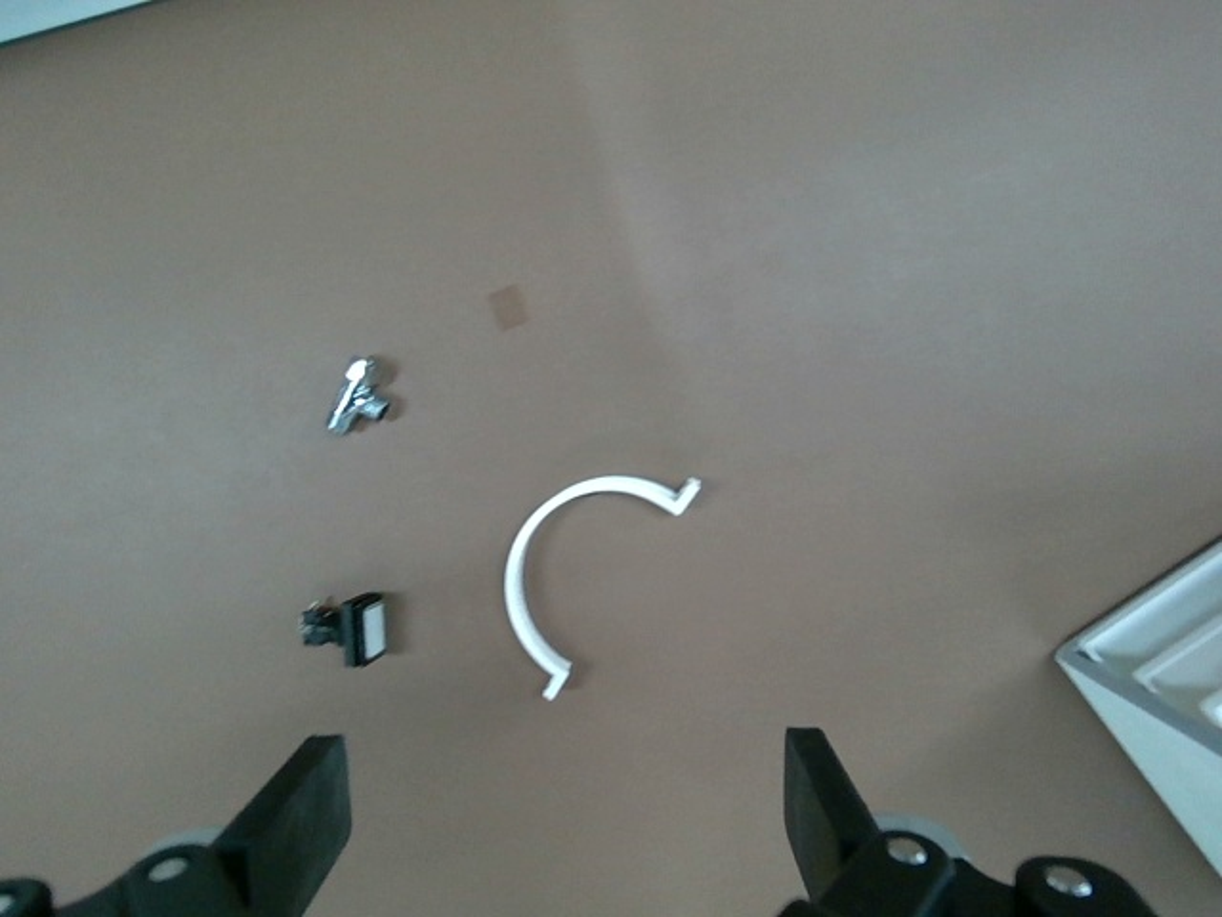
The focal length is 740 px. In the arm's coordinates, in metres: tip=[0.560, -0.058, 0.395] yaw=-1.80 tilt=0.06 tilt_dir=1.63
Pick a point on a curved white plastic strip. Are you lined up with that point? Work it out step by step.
Curved white plastic strip: pixel (663, 497)
Where the gripper would land: (632, 493)
Offset right in the image ≈ 0.023 m
Offset up in the image ≈ -0.001 m
Image right, in the arm's axes = (cos(yaw), sin(yaw)) = (cos(-1.80), sin(-1.80)) = (-0.227, -0.974)
Image up, in the arm's axes = (-sin(yaw), cos(yaw)) = (0.974, -0.227)
Move = offset right * image right + offset up * image up = 0.023 * (-0.227, -0.974) + (-0.001) * (0.974, -0.227) = (-0.006, -0.022) m
Goal = tip + move = (0.560, -0.058) + (-0.006, -0.022) = (0.554, -0.080) m
Length of the move = sqrt((-0.006)^2 + (-0.022)^2) = 0.023 m
Lined up (within 0.02 m)? 0.023 >= 0.02, so no
